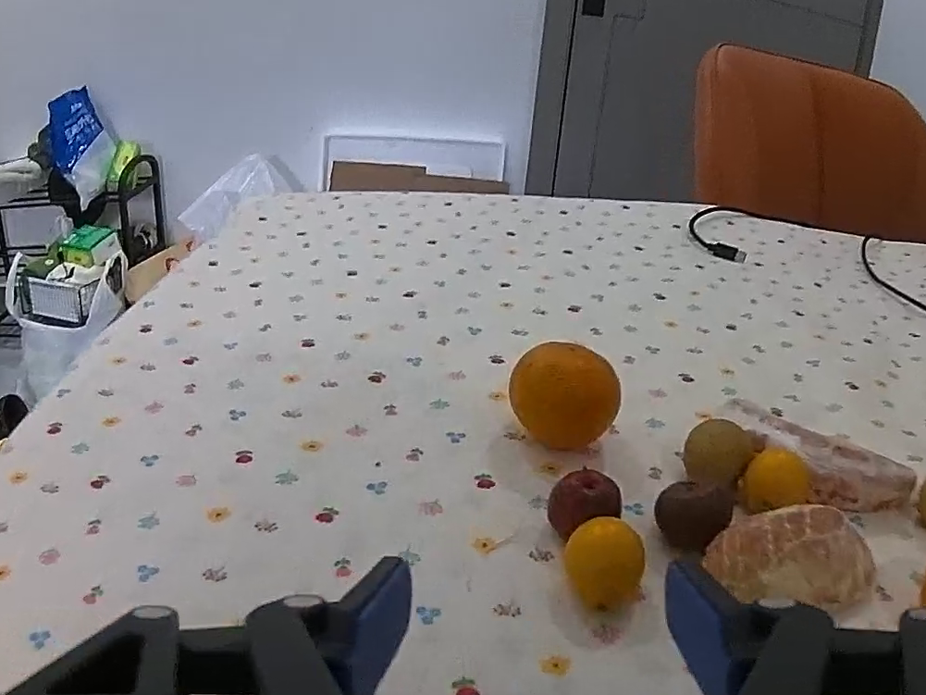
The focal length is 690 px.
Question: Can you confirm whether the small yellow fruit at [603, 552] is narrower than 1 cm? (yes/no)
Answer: no

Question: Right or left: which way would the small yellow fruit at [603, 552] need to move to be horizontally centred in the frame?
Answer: left

